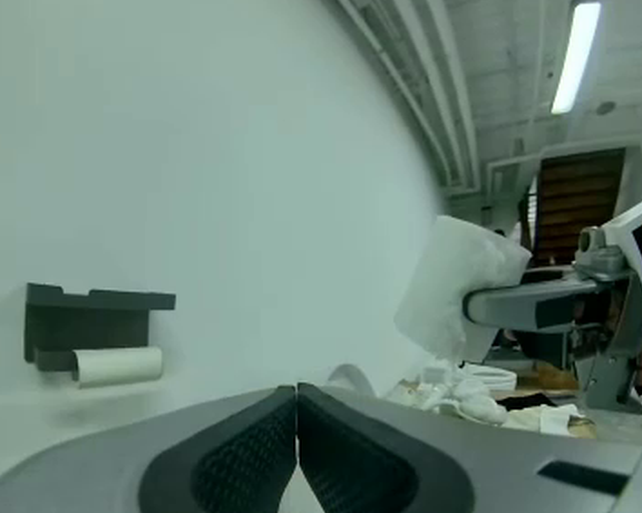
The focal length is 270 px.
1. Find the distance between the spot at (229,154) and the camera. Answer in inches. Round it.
Around 21 in.
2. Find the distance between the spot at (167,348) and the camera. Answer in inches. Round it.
Around 15 in.
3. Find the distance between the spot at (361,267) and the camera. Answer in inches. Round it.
Around 42 in.
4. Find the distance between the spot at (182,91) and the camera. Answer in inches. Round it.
Around 17 in.
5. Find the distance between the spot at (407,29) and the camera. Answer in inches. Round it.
Around 52 in.
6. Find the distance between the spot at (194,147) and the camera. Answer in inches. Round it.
Around 18 in.
